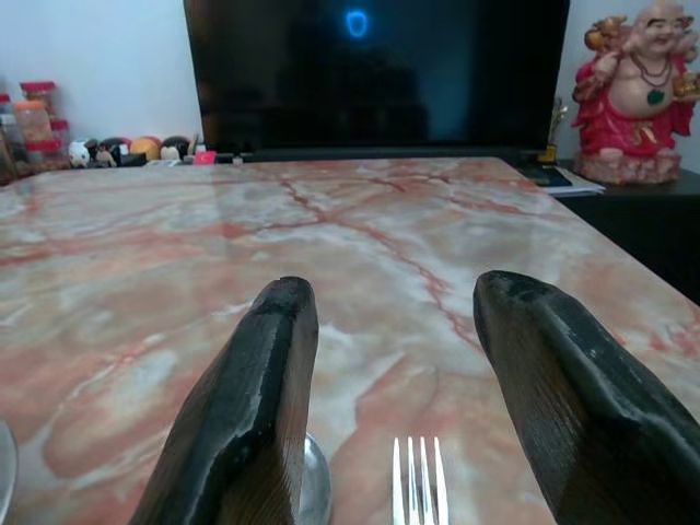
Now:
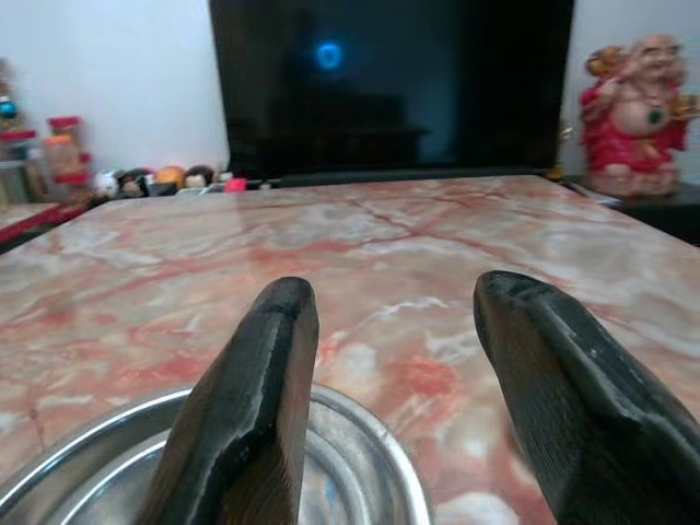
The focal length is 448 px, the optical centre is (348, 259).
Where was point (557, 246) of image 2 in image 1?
[466, 241]
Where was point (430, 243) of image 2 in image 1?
[331, 231]
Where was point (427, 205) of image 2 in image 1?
[359, 187]
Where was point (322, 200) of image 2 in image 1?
[255, 178]
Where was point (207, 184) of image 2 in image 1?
[181, 156]
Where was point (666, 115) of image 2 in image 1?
[668, 95]
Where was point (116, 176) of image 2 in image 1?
[87, 145]
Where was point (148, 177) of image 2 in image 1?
[122, 147]
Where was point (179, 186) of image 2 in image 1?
[151, 157]
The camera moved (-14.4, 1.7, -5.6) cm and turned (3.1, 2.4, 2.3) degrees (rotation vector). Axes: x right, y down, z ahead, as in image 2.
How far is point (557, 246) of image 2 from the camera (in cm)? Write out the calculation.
In image 1: (466, 241)
Lens distortion: small
Without the rotation = (466, 241) rotated by (-3.1, -2.4, -2.3) degrees = (446, 261)
Shift in x = 446 - 557 = -111 px
Pixels from centre = 446 - 348 = 98 px
Depth = (focal length * move right - pixels from centre * move ahead) / shift = (448 * (-14.4) - 98 * (-5.6)) / (-111) = (-6451.2 - (-548.8)) / (-111) = -5902.4 / (-111) = 53.2 cm
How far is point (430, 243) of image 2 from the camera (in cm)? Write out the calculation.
In image 1: (331, 231)
Lens distortion: small
Without the rotation = (331, 231) rotated by (-3.1, -2.4, -2.3) degrees = (312, 256)
Shift in x = 312 - 430 = -118 px
Pixels from centre = 312 - 348 = -36 px
Depth = (focal length * move right - pixels from centre * move ahead) / shift = (448 * (-14.4) - (-36) * (-5.6)) / (-118) = (-6451.2 - 201.6) / (-118) = -6652.8 / (-118) = 56.4 cm
